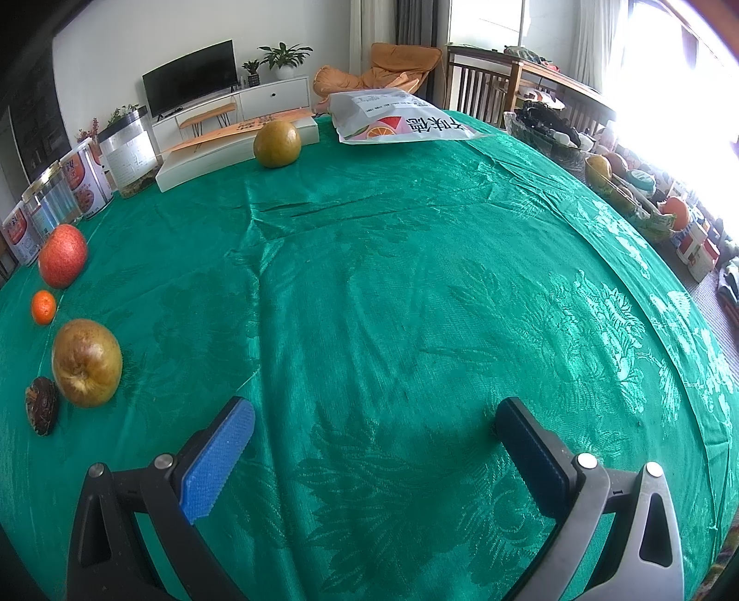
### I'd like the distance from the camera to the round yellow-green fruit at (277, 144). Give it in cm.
22.6 centimetres

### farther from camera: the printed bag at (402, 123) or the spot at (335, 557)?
The printed bag at (402, 123)

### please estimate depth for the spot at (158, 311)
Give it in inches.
5.7 inches

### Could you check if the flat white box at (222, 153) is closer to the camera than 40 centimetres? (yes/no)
Yes

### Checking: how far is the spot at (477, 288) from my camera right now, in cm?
15.3 centimetres

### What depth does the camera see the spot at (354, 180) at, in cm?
22.4 centimetres

